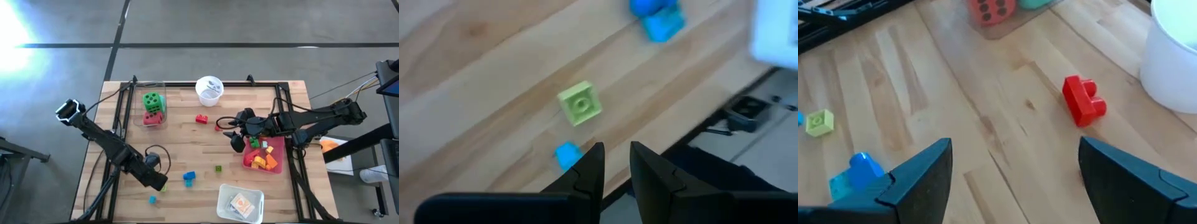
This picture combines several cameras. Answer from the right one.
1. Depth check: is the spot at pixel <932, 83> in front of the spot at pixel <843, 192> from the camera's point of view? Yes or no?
No.
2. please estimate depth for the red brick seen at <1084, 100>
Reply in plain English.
The camera is 0.336m from the red brick seen at <1084, 100>.
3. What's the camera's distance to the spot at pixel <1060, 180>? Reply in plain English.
Looks like 0.322m.
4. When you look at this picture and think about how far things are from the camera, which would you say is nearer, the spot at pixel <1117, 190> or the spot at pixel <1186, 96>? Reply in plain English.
The spot at pixel <1117, 190>, by the look of it.
